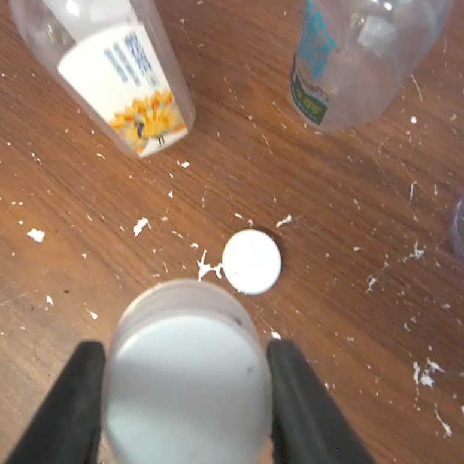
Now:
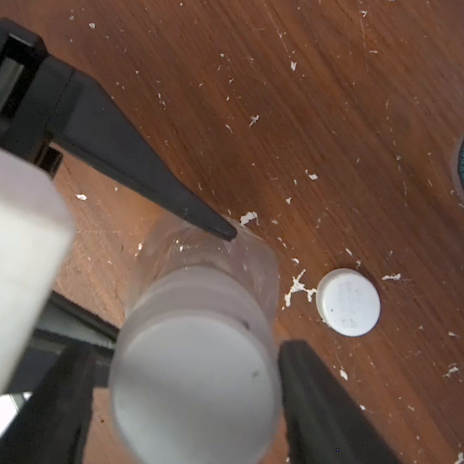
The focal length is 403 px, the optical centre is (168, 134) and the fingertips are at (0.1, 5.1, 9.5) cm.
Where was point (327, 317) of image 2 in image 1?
[240, 285]
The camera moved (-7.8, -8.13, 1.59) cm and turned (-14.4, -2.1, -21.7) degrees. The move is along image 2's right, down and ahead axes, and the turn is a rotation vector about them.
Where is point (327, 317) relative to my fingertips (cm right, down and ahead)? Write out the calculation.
Same point in image 1: (240, 285)
Lens distortion: small
With the camera's turn undone = (240, 285) rotated by (14.4, 2.1, 21.7) degrees = (211, 197)
Disparity in y = 197 - 317 = -120 px
Pixels from centre = 197 - 134 = 63 px
Depth = (focal length · move down - pixels from centre · move ahead) / disparity = (403 · (-8.13) - 63 · 1.59) / (-120) = (-3276.39 - 100.17) / (-120) = -3376.56 / (-120) = 28.1 cm
Right of the camera ≈ 11.1 cm
Down from the camera ≈ 11.9 cm
From the fingertips = (right, down, depth) - fingertips = (11.1, 11.9, 28.1) - (0.1, 5.1, 9.5) = (11.0, 6.8, 18.6) cm
Between the fingers? no
